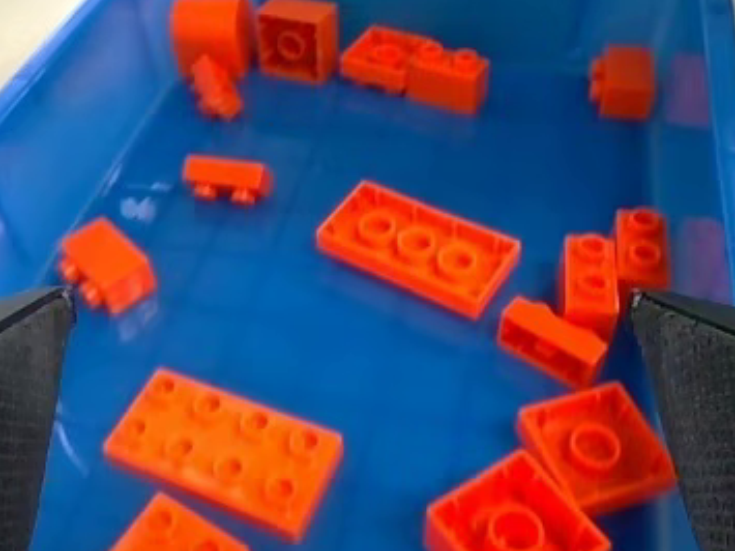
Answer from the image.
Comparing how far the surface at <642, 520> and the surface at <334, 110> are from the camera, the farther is the surface at <334, 110>.
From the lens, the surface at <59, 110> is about 276mm away.
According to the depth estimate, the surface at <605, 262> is 255mm from the camera.
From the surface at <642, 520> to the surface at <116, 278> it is 165mm.
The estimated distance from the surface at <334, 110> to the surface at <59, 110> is 113mm.
